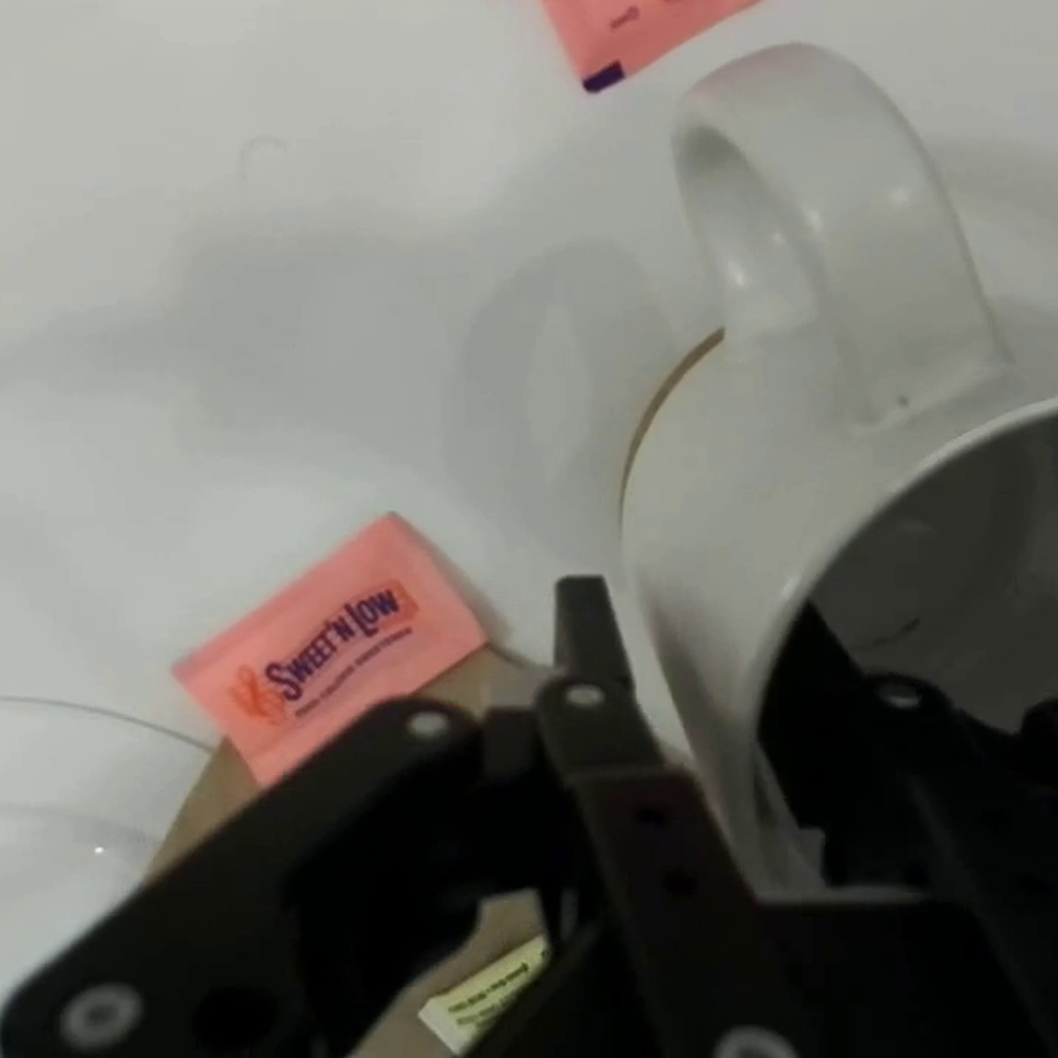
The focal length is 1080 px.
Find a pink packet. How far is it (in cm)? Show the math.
Position in the image: (338, 647)
Endpoints: (221, 734), (449, 569)
Size in pixels = sqrt((449 - 221)^2 + (734 - 569)^2) = 281 px
True size: about 6.4 cm
Depth = focal length * true size / size in pixels = 1080 * 6.4 / 281 = 24.6 cm
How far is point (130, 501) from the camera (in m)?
0.23
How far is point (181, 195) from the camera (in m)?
0.21
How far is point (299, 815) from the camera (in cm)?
10.3
